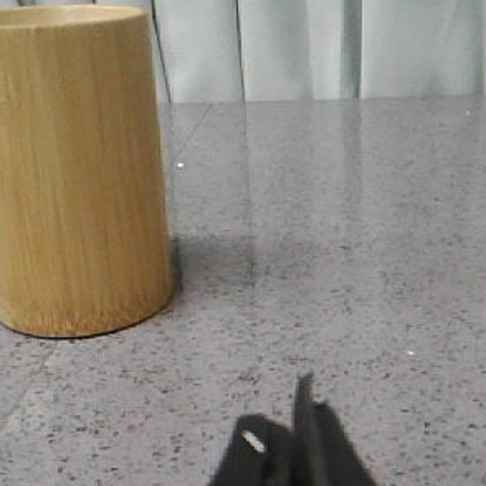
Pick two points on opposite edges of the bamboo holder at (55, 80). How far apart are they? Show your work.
Actual span: about 14.9 cm
Edges: (43, 6), (84, 334)
Span in the image = sqrt((84 - 43)^2 + (334 - 6)^2) = 331 px
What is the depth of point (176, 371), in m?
0.323
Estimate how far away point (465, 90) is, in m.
0.749
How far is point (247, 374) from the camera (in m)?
0.318
